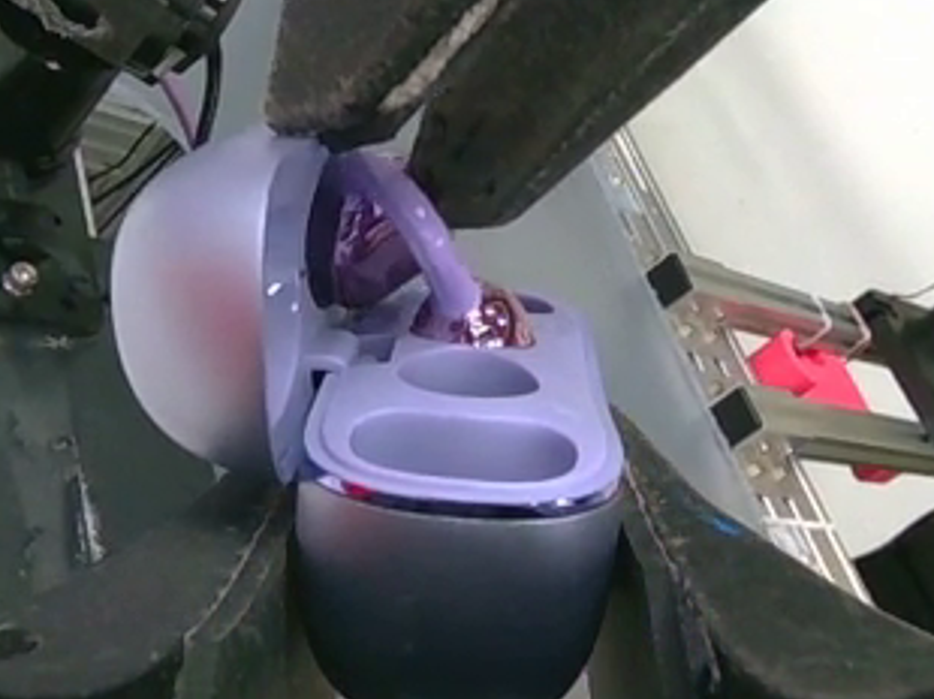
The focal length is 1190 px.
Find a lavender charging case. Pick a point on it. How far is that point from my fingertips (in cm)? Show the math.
Where the fingertips would meet: at (462, 419), depth ≈ 14.9 cm
Lavender charging case: at (420, 483), depth ≈ 9.0 cm
Ahead = object depth - fingertip depth = 9.0 - 14.9 = -5.9 cm
Right of the fingertips ≈ -0.3 cm
Down from the fingertips ≈ -0.2 cm
Total distance = √(ahead² + right² + down²) = √((-5.9)² + (-0.3)² + (-0.2)²) = 5.9 cm
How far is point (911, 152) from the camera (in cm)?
224.2
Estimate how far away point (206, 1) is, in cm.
40.4
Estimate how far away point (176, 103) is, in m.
0.568
